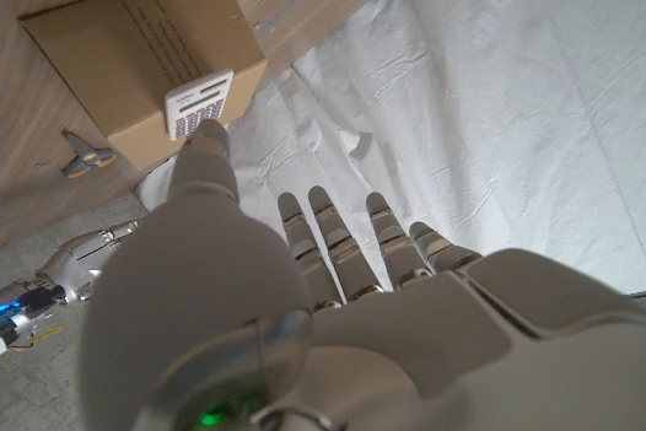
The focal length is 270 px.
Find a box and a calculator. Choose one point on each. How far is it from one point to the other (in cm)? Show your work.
Box: at (141, 55), depth: about 21.6 cm
Calculator: at (198, 104), depth: about 23.3 cm
Offset across the image: about 4.6 cm
Depth offset = 23.3 - 21.6 = 1.7 cm
Straight-line distance = sqrt(offset across the image^2 + depth offset^2) = sqrt(4.6^2 + 1.7^2) = 4.9 cm
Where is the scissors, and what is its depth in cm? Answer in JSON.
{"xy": [87, 156], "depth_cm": 42.7}
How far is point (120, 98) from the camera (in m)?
0.211
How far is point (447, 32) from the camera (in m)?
0.572
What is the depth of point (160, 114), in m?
0.225
